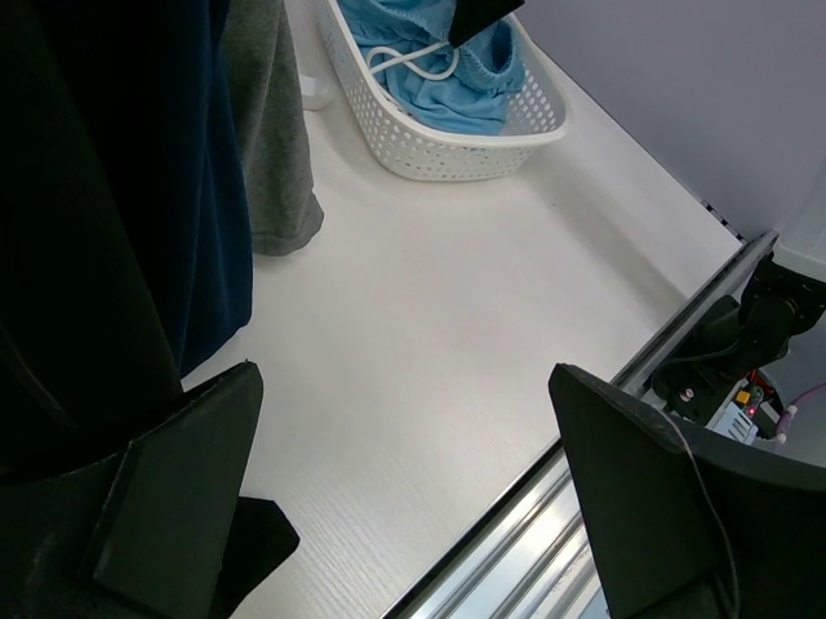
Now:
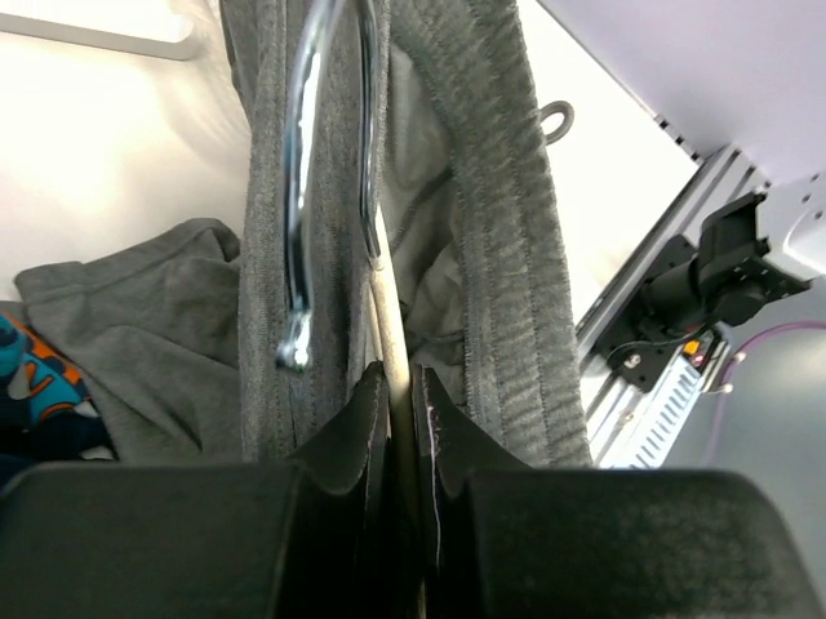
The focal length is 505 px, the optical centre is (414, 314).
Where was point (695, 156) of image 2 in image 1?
[739, 237]
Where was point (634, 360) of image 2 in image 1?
[688, 393]
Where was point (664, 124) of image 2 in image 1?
[709, 207]
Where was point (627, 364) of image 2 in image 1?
[682, 396]
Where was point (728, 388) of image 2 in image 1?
[782, 438]
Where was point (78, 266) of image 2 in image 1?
hidden
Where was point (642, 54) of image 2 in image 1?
[687, 150]
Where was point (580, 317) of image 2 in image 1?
[636, 353]
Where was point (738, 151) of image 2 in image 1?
[780, 236]
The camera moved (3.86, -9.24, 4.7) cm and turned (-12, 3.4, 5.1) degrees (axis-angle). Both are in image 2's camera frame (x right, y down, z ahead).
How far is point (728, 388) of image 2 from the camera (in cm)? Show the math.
Same point in image 1: (782, 438)
Lens distortion: small
Without the rotation = (782, 438) rotated by (12, -3.4, -5.1) degrees = (735, 298)
Disparity in y = 298 - 388 = -90 px
Pixels from centre = 298 - 314 = -16 px
Depth = (focal length * move down - pixels from centre * move ahead) / disparity = (505 * (-9.24) - (-16) * 4.7) / (-90) = (-4666.2 - (-75.2)) / (-90) = -4591 / (-90) = 51.0 cm
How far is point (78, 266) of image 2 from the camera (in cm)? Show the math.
Same point in image 1: hidden, so can't triangulate
Depth: about 30.8 cm
